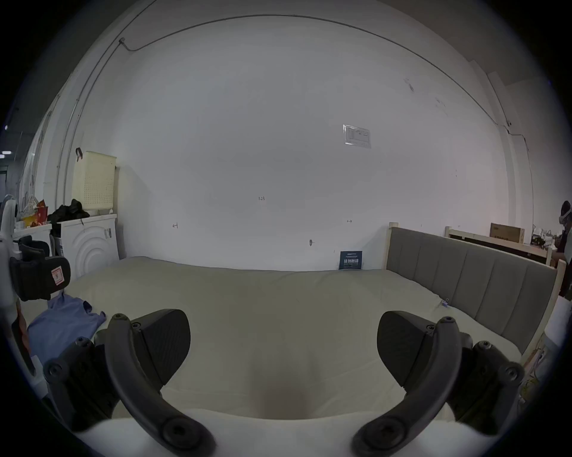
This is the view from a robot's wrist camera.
Question: Give the range difference of the point at (379, 270) relative to the point at (211, 351). In centimetres, please. Roughly is fine. Number only.
Answer: 68

Question: Please verify whether the lens is less than 200 centimeters from the point at (370, 164).
Answer: yep

Question: Along the viewing direction, how far away is the point at (322, 246), in centimetres? Roughly is fine. Number only.
Answer: 114

Question: How far is the point at (280, 256) from me, looking through this camera, in centimetres? Roughly is fine. Number only.
Answer: 113

